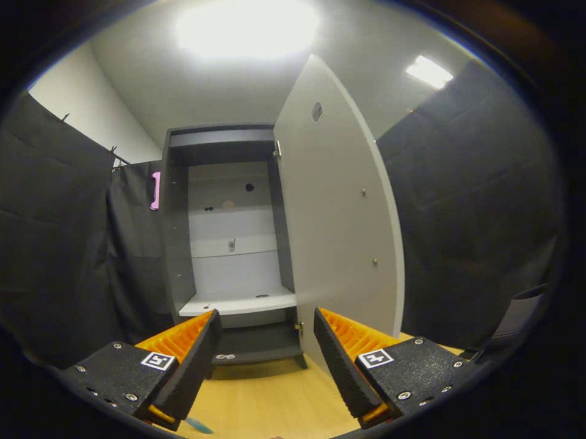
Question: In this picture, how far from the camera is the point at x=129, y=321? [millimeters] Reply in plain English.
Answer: Around 650 millimeters.

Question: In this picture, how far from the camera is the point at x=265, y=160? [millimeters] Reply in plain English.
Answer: Around 884 millimeters.

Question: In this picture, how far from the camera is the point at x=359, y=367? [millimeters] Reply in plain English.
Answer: Around 64 millimeters.

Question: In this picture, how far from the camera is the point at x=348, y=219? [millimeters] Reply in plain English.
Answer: Around 282 millimeters.

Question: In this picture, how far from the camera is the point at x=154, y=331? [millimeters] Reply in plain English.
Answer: Around 685 millimeters.

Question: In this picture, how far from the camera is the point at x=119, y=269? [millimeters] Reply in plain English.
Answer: Around 738 millimeters.

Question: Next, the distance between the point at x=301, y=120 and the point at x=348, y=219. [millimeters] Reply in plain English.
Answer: About 293 millimeters apart.

